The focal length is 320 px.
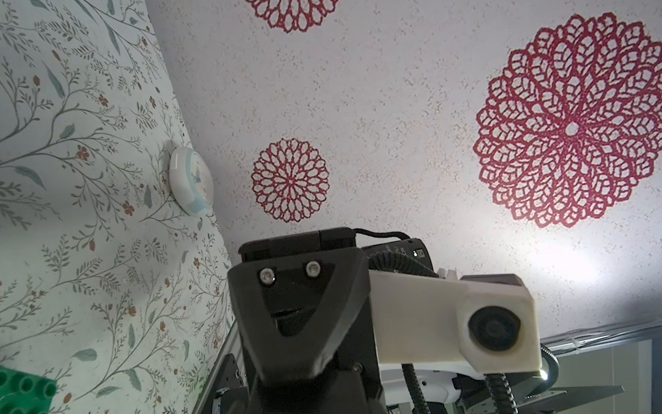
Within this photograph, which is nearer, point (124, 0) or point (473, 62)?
point (124, 0)

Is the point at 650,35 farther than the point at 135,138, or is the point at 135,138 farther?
the point at 650,35

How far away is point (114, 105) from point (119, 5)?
18.1 centimetres

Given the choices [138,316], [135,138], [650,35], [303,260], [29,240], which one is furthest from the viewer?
[650,35]

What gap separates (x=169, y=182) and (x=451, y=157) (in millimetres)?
540

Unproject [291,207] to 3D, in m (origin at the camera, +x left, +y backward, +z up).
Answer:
(0.091, -0.714, -0.003)

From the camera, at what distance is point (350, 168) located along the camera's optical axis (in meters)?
0.695

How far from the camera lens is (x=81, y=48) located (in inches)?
14.71

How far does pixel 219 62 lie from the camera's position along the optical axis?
0.631m

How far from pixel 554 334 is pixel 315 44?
2.709ft

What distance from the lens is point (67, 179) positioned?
0.302m

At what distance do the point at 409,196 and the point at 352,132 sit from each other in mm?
178

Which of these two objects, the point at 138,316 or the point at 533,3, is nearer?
the point at 138,316

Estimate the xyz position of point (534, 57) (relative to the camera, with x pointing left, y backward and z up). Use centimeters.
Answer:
(-38.1, -65.7, 26.0)

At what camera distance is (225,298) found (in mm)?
587

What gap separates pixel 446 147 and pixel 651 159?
0.420 meters

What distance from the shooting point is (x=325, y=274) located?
0.144 meters

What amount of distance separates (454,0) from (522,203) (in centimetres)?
40.0

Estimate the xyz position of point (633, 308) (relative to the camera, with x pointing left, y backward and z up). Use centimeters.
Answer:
(-70.6, -78.7, -22.5)

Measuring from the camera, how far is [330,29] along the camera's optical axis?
0.629 m

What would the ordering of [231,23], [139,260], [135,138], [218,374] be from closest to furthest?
[139,260]
[135,138]
[218,374]
[231,23]

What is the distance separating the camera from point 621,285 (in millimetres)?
769

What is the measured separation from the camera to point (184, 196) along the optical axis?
1.618 feet
